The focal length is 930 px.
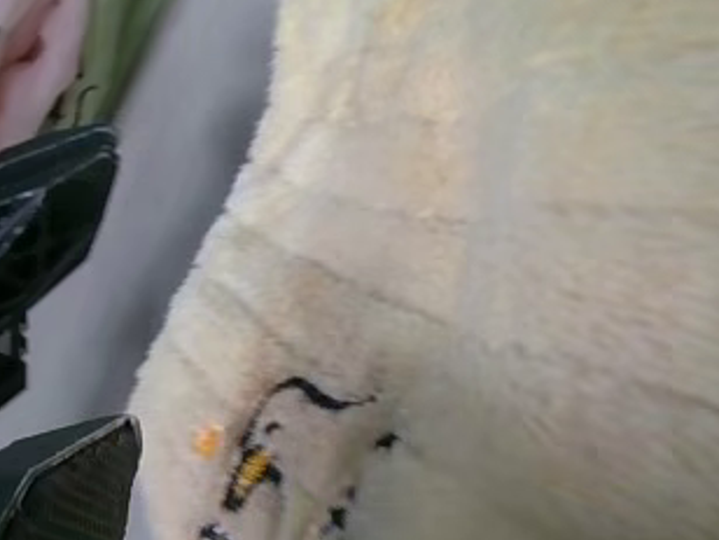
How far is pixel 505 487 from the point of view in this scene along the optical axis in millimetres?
78

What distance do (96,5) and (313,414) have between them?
33.5cm

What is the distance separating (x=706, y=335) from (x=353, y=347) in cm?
6.3

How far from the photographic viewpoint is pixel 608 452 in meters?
0.070

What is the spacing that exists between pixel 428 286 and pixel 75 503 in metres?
0.048

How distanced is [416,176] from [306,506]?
1.79 inches

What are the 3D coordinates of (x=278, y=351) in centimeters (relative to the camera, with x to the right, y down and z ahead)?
(-1.2, 1.3, 14.0)

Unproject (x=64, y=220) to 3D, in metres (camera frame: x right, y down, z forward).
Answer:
(-0.073, -0.012, 0.229)

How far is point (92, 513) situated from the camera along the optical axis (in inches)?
3.37

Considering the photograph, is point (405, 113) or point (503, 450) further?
point (405, 113)

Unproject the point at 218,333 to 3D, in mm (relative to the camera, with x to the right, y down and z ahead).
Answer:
(-24, 11, 160)

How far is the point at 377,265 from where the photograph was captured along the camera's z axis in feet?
0.413

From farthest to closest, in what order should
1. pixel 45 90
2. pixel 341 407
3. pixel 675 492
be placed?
pixel 45 90
pixel 341 407
pixel 675 492

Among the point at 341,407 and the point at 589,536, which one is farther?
the point at 341,407

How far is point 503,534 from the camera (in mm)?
76

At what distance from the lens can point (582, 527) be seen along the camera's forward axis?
0.070 m

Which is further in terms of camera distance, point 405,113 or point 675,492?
point 405,113

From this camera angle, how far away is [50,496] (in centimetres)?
7.6

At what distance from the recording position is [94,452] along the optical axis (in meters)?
0.087

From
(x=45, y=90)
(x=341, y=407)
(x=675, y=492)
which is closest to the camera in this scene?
(x=675, y=492)

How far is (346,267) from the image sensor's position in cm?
13.3

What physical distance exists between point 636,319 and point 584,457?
12 mm

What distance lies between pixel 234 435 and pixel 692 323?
89 millimetres
